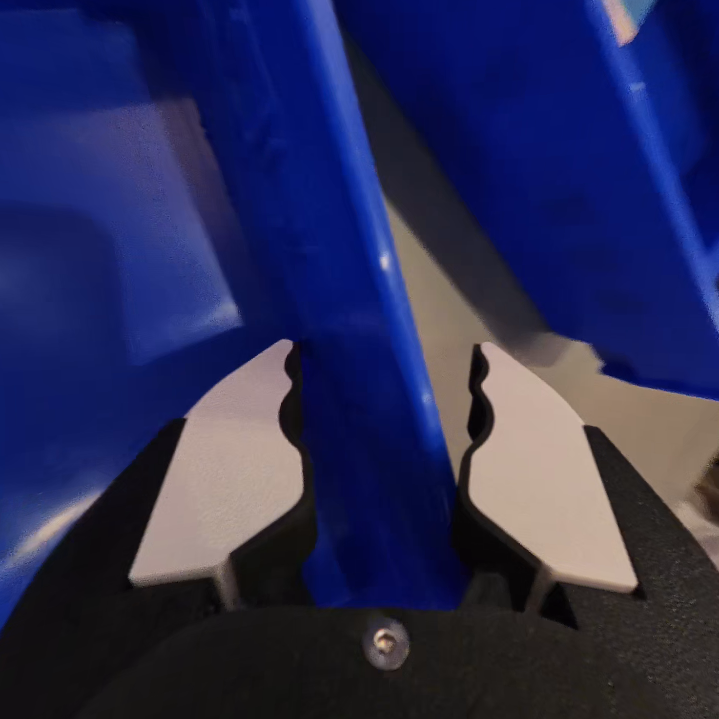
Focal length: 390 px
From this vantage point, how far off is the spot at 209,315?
6.3 inches

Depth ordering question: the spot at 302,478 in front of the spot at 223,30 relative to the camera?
Yes

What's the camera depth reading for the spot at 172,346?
6.2 inches

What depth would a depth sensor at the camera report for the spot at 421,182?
7.1 inches

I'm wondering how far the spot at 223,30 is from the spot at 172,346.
4.0 inches

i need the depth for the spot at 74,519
6.2 inches

